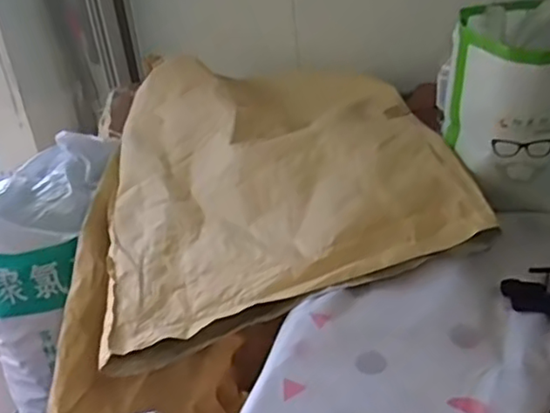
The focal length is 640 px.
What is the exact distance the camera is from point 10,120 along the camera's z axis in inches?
58.76

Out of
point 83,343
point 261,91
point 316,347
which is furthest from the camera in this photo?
point 261,91

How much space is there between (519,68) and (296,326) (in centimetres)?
36.7

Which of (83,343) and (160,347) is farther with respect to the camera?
(83,343)

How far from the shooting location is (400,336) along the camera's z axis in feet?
2.199

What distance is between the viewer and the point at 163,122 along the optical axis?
1.093m

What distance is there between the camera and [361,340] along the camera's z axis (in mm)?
679

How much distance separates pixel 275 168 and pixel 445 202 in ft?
0.803

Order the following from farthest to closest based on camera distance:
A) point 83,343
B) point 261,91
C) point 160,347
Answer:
1. point 261,91
2. point 83,343
3. point 160,347

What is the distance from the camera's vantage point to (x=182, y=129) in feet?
3.456

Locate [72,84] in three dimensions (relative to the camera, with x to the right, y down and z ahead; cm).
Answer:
(-50.2, -30.3, 156.2)

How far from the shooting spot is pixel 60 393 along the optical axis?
2.973 feet

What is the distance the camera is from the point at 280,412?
60.2 centimetres

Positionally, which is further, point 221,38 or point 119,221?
point 221,38

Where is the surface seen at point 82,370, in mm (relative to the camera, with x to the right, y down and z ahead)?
(-276, 235, 910)

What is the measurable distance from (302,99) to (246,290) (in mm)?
679

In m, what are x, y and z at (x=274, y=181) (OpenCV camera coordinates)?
(-0.001, -0.036, 0.898)

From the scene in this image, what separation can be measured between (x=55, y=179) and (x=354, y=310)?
0.598m

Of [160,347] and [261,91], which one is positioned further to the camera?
[261,91]

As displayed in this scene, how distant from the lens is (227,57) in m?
1.483

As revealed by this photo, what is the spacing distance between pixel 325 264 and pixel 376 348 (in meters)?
0.142

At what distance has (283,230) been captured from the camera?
0.843 metres

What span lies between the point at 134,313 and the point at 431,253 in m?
0.373
